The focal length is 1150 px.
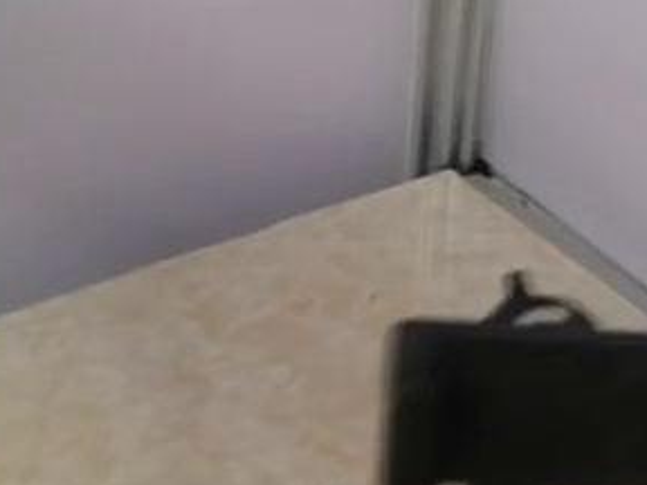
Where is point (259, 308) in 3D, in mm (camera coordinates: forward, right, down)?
(604, -34, 35)

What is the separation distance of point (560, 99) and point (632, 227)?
0.292 feet

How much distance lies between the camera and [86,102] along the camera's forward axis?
61.6cm

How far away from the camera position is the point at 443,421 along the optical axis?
0.222 metres

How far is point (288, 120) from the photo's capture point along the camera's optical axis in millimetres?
696

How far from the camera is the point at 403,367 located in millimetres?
214

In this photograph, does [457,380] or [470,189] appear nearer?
[457,380]

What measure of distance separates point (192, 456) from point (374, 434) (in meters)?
0.084

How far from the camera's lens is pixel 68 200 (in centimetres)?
63.9

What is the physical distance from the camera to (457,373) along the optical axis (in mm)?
219

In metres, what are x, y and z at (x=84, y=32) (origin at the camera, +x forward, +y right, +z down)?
(0.595, -0.125, -0.110)

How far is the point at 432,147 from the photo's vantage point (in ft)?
2.469

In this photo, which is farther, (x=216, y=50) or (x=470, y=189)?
(x=470, y=189)

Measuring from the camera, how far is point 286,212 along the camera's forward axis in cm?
72.9

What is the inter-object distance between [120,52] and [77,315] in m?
0.142

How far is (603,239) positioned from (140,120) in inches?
11.01

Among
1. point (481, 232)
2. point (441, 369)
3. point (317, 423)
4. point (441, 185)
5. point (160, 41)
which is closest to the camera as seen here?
point (441, 369)

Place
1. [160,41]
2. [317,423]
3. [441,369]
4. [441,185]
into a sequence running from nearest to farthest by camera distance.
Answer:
[441,369]
[317,423]
[160,41]
[441,185]

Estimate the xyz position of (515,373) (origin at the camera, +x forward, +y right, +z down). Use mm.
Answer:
(219, 37, 25)

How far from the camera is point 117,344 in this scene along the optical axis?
1.893 feet

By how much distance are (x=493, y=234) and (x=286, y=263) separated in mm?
123

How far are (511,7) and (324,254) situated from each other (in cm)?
19.4

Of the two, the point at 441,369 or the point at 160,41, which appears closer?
the point at 441,369
